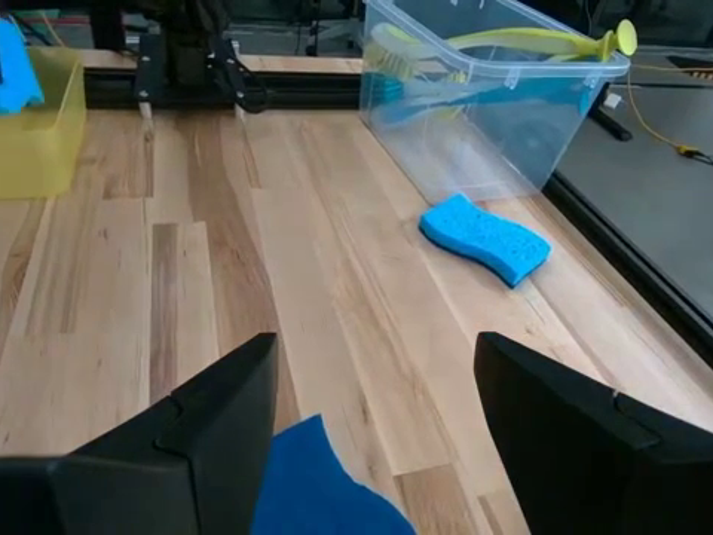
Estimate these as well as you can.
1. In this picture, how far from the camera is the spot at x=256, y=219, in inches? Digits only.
16.9
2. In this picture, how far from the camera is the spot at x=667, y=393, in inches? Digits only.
13.9
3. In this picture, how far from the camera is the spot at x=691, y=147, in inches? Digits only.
114.4
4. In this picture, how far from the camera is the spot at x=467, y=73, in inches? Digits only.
15.2
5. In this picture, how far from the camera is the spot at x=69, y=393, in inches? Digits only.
11.0
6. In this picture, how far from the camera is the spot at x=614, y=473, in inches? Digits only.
2.5
